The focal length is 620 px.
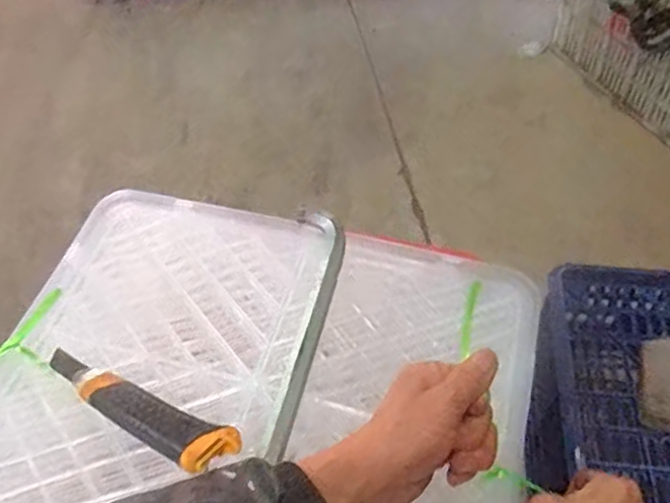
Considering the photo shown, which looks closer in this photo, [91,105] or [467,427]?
[467,427]

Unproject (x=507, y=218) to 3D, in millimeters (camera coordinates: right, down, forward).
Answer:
(321, -61, 1151)

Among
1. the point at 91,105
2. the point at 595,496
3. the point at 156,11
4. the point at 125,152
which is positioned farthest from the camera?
the point at 156,11

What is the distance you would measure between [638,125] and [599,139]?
79mm

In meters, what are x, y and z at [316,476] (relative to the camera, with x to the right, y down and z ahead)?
(-0.011, 0.137, 0.381)

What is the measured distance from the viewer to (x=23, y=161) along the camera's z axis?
140.4 centimetres

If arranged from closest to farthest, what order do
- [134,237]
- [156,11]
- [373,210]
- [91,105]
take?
[134,237] → [373,210] → [91,105] → [156,11]

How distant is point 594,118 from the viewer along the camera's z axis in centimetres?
134.3

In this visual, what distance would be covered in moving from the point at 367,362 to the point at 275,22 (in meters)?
1.39

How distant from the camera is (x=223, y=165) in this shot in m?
1.31

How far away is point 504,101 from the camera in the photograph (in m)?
1.42

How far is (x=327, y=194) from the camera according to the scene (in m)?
1.25

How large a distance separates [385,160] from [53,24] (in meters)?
1.13

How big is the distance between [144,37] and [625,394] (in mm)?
1497

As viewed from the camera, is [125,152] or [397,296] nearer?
[397,296]

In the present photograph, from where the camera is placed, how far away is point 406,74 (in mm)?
1464

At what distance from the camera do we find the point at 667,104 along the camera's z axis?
1255mm

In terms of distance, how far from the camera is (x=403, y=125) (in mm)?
1324

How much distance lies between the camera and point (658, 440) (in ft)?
2.26

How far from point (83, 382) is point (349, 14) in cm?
140.1

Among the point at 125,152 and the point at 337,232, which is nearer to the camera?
the point at 337,232

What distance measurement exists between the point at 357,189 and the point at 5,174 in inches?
30.53

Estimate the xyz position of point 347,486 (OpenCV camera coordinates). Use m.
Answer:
(0.008, 0.143, 0.381)
